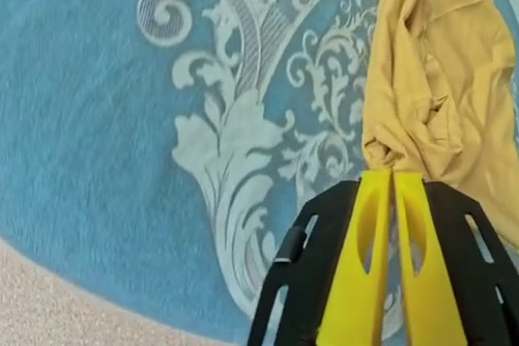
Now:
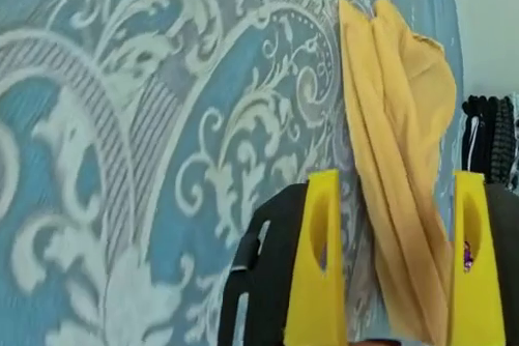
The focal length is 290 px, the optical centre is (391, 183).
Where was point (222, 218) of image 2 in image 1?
[316, 99]
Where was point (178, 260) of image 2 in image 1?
[284, 112]
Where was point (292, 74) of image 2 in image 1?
[364, 26]
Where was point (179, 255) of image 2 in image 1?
[285, 109]
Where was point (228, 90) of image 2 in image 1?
[320, 24]
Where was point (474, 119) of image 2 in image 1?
out of view
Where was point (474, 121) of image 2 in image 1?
out of view
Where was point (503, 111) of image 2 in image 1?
out of view
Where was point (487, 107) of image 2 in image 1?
out of view
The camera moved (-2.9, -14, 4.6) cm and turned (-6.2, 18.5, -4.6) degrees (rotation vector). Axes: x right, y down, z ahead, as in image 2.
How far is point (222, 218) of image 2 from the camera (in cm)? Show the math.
Same point in image 1: (316, 99)
Lens distortion: too large to triangulate
Depth by eye ≈ 17.6 cm
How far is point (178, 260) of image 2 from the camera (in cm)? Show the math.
Same point in image 1: (284, 112)
Lens distortion: too large to triangulate
Depth by eye ≈ 14.2 cm
